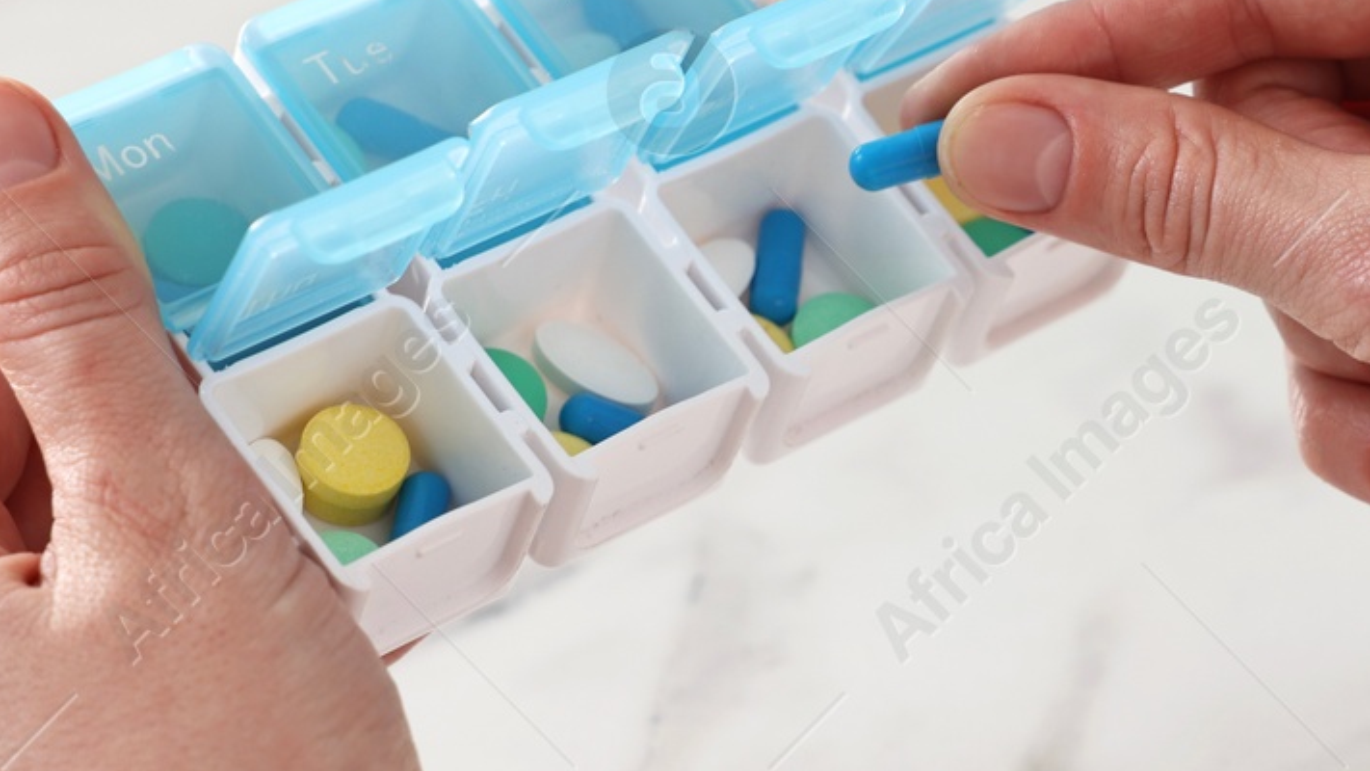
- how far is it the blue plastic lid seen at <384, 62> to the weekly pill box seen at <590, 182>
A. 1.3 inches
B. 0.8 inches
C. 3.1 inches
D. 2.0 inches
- A
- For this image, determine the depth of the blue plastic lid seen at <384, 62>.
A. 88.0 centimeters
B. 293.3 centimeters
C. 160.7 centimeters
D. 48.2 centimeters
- D
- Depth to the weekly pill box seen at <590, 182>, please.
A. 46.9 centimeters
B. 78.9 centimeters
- A
